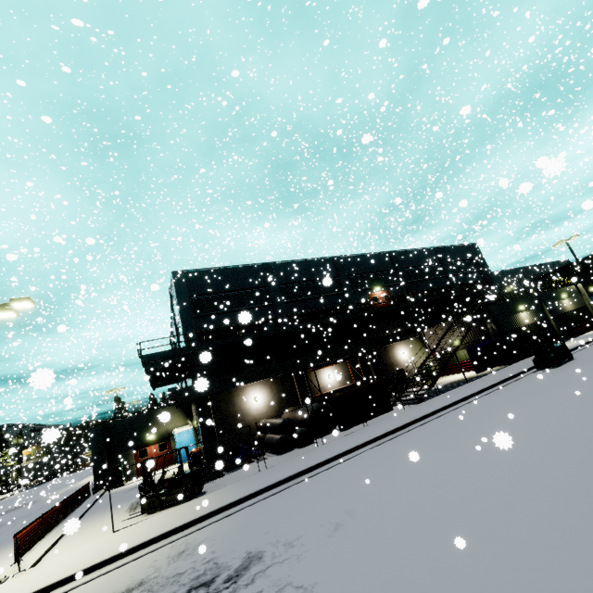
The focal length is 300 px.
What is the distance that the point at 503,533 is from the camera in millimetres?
5328

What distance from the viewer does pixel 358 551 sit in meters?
6.09

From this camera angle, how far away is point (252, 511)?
1002cm

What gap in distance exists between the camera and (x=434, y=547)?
18.1 feet

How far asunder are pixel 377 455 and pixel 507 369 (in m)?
15.8

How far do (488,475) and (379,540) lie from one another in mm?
3464

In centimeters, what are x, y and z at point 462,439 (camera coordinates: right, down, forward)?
(604, 520, 1077)

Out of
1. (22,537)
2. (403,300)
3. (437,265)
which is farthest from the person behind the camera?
(437,265)

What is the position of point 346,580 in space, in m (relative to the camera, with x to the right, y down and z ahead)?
(0.91, 5.12, 5.34)

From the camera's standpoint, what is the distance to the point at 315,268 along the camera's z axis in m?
30.6

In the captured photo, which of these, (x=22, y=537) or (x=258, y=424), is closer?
(x=22, y=537)

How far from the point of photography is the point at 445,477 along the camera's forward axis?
8.19 m

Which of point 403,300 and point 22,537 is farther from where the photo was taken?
point 403,300

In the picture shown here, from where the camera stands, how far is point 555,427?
30.5 ft

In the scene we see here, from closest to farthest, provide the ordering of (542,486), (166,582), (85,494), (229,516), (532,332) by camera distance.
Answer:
(542,486) → (166,582) → (229,516) → (85,494) → (532,332)

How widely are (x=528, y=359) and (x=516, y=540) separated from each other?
940 inches

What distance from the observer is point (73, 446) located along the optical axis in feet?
232

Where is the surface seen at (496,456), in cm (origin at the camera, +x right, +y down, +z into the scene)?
(577, 462, 856)

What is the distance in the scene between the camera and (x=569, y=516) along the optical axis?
523cm

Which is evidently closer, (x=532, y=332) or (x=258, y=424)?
(x=258, y=424)

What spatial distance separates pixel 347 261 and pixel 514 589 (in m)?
29.6

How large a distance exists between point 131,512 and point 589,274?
81.6 metres

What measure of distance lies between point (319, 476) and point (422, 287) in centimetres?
2895
